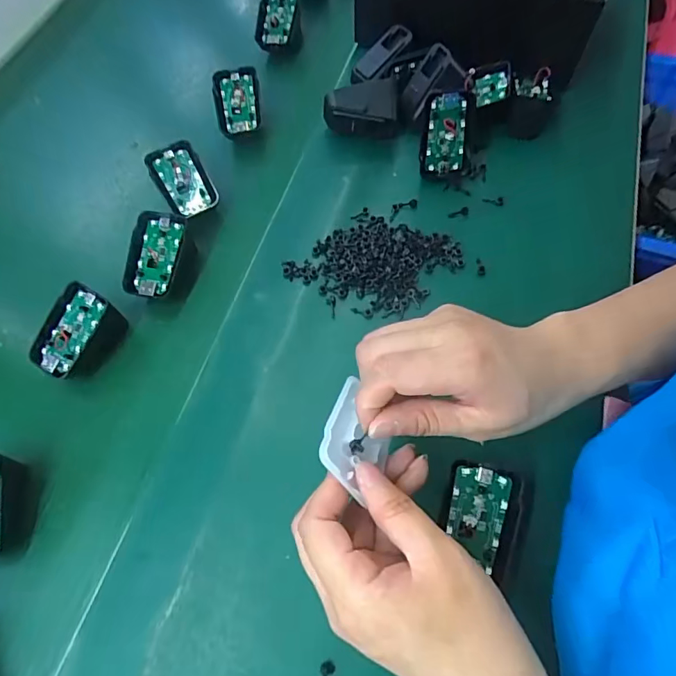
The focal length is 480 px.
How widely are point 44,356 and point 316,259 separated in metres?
0.221

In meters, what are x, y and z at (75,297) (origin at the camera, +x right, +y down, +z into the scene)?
(-0.201, -0.031, 0.366)

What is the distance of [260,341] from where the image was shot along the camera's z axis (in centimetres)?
36.8

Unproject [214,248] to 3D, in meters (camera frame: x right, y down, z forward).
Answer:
(-0.112, -0.081, 0.435)

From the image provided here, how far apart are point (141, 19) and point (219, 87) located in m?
0.856

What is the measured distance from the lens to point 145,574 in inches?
12.27

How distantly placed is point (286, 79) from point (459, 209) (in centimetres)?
29.9

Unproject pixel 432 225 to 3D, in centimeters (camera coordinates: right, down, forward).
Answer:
(8.0, -9.5, 40.7)

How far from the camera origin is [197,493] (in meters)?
0.329

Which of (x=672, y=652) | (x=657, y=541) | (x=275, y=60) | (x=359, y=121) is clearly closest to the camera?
(x=672, y=652)

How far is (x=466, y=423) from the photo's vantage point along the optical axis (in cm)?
24.0

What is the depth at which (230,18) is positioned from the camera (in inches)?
44.85

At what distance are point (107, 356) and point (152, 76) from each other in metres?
1.187

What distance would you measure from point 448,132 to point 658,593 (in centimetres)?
35.3

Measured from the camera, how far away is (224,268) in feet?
1.450

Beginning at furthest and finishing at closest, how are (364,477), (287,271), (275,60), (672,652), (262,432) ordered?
1. (275,60)
2. (287,271)
3. (262,432)
4. (364,477)
5. (672,652)

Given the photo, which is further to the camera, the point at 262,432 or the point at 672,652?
the point at 262,432

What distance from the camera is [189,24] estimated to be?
3.798 feet

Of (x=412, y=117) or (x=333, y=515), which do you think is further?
(x=412, y=117)

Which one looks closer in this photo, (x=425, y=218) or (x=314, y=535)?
(x=314, y=535)

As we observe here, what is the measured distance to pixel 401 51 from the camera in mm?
463

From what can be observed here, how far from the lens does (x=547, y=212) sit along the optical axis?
0.424 metres

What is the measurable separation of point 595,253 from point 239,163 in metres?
0.330
